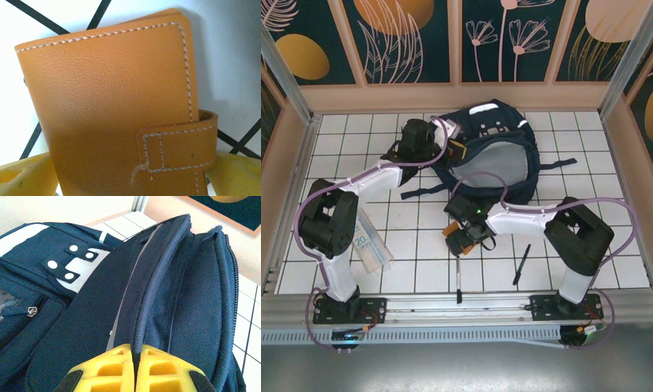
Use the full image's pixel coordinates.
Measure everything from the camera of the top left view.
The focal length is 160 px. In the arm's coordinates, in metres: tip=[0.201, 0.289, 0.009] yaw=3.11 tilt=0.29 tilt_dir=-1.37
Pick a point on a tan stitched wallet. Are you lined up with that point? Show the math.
Tan stitched wallet: at (110, 94)
Spot straight below the gripper: (133, 159)
Offset right in the picture: about -0.007 m
Offset up in the picture: about 0.042 m
Picture right, in the arm's axes = (cos(yaw), sin(yaw)) = (cos(3.11), sin(3.11)) = (-1.000, 0.032)
Picture up, in the arm's axes = (-sin(yaw), cos(yaw)) = (-0.032, -1.000)
Move = offset right * picture right + offset up * picture up = -0.007 * (-1.000, 0.032) + 0.042 * (-0.032, -1.000) = (0.006, -0.042) m
Goal = tip + move = (0.201, 0.289) + (0.006, -0.042) = (0.207, 0.247) m
Length of the move = sqrt(0.006^2 + (-0.042)^2) = 0.042 m
Lined up (within 0.02 m)? 0.042 >= 0.02, so no
